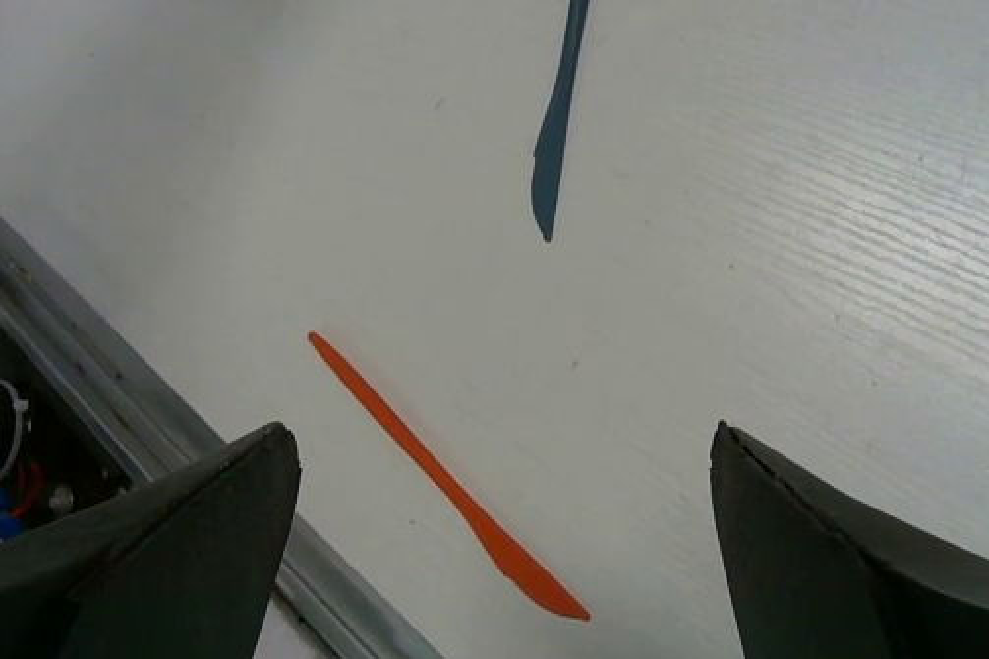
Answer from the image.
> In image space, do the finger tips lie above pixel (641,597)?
Yes
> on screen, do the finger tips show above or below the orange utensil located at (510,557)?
Above
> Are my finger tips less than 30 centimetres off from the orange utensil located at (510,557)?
Yes
